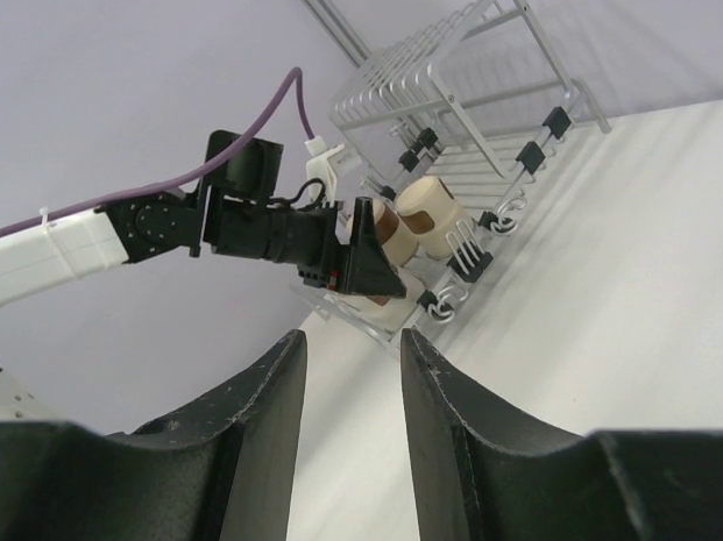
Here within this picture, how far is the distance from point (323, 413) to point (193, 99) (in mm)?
553

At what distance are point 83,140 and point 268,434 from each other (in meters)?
0.779

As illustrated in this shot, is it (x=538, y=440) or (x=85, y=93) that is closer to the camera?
(x=538, y=440)

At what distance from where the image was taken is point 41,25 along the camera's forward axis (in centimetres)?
66.3

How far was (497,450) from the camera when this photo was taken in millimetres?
53

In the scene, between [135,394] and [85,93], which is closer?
[85,93]

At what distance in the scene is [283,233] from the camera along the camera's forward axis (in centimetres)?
44.0

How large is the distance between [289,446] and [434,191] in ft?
1.542

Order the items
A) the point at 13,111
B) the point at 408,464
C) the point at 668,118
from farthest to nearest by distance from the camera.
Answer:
the point at 13,111 → the point at 668,118 → the point at 408,464

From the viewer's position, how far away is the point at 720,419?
30.6 cm

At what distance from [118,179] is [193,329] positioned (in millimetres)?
280

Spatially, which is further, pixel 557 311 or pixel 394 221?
pixel 394 221

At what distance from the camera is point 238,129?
802 mm

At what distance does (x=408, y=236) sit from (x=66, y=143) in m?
0.538

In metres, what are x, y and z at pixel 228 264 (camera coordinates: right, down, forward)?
(-0.240, -0.010, 0.826)

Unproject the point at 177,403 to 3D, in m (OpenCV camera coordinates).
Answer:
(-0.332, 0.239, 0.817)

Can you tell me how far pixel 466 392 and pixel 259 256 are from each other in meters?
0.370

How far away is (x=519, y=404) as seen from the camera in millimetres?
421

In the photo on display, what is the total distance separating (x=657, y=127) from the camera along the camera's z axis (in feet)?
1.787

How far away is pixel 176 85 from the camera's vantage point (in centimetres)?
75.1

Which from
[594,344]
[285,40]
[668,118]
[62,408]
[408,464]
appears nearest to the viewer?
[594,344]

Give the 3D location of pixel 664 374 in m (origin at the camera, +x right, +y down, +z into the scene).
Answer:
(0.237, 0.081, 0.351)

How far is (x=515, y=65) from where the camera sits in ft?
2.151
